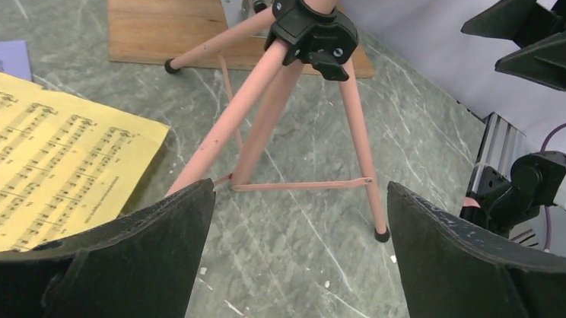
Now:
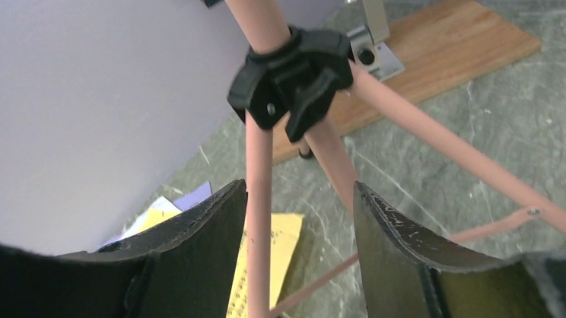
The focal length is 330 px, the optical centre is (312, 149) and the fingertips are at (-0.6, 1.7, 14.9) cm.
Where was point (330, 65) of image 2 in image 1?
[345, 46]
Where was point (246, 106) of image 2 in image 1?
[293, 43]
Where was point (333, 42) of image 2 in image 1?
[353, 32]
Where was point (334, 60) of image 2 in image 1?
[350, 44]
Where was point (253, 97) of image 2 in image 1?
[299, 40]
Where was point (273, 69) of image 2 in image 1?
[317, 28]
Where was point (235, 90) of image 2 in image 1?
[284, 26]
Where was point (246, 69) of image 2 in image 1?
[297, 14]
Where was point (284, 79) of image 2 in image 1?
[318, 38]
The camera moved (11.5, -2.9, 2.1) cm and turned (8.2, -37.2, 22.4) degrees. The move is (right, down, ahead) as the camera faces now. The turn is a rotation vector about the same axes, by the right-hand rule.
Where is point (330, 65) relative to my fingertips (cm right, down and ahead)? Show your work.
Same point in image 1: (345, 46)
Lens distortion: small
With the camera's turn undone = (345, 46) rotated by (-8.2, 37.2, -22.4) degrees = (552, 20)
Shift in x = 552 - 330 = 222 px
Pixels from centre = 552 - 312 = 240 px
Depth = (focal length × move right - pixels from centre × move ahead) / shift = (330 × 11.5 - 240 × 2.1) / 222 = (3795 - 504) / 222 = 3291 / 222 = 14.8 cm
Right of the camera = (x - centre x) × depth / focal length = (330 - 312) × 14.8 / 330 = 0.8 cm
Down from the camera = (y - centre y) × depth / focal length = (65 - 149) × 14.8 / 330 = -3.8 cm
Offset = (right, down, depth) - fingertips = (0.8, -3.8, 14.8) - (-0.6, 1.7, 14.9) = (1.4, -5.5, -0.1) cm
If I closed now, would that point be between the fingertips? no
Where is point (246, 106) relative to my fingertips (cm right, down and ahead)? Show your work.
Same point in image 1: (293, 43)
Lens distortion: small
With the camera's turn undone = (293, 43) rotated by (-8.2, 37.2, -22.4) degrees = (485, 53)
Shift in x = 485 - 246 = 239 px
Pixels from centre = 485 - 312 = 173 px
Depth = (focal length × move right - pixels from centre × move ahead) / shift = (330 × 11.5 - 173 × 2.1) / 239 = (3795 - 363.3) / 239 = 3431.7 / 239 = 14.4 cm
Right of the camera = (x - centre x) × depth / focal length = (246 - 312) × 14.4 / 330 = -2.9 cm
Down from the camera = (y - centre y) × depth / focal length = (106 - 149) × 14.4 / 330 = -1.9 cm
Offset = (right, down, depth) - fingertips = (-2.9, -1.9, 14.4) - (-0.6, 1.7, 14.9) = (-2.3, -3.6, -0.5) cm
If I closed now, would that point be between the fingertips? no
